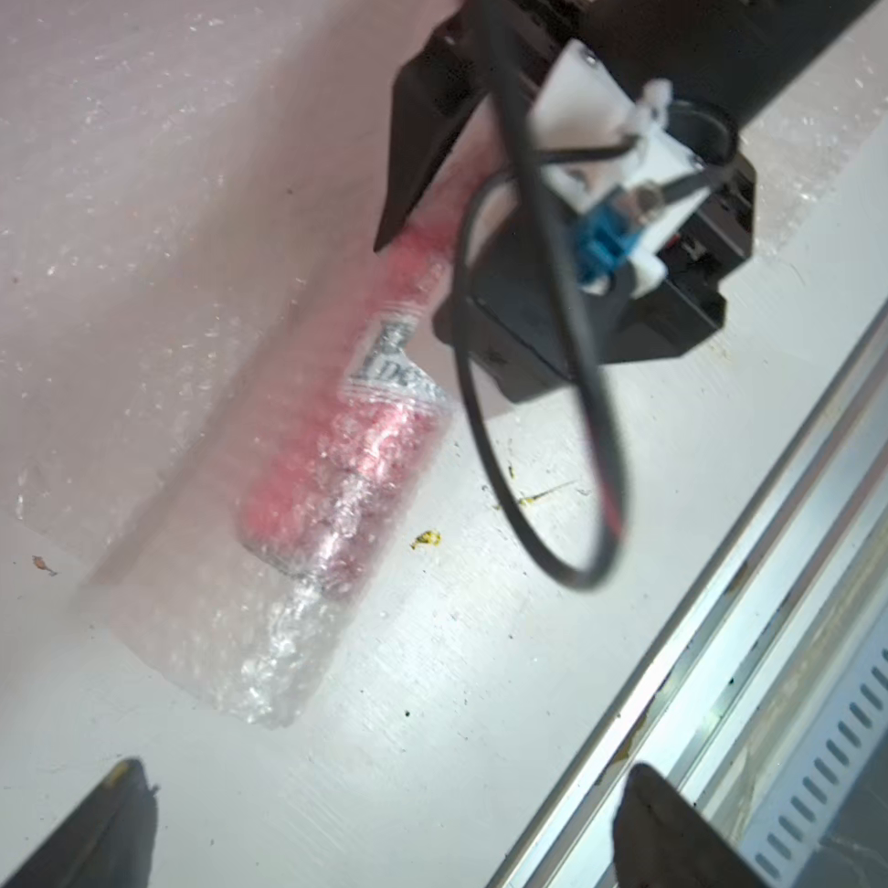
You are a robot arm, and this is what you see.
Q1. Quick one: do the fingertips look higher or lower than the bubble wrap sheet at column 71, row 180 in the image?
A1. lower

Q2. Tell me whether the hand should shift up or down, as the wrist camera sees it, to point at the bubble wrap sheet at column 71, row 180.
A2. up

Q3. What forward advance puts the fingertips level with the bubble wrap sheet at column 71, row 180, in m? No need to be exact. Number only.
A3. 0.21

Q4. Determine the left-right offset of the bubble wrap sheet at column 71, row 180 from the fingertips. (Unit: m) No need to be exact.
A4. 0.12 to the left

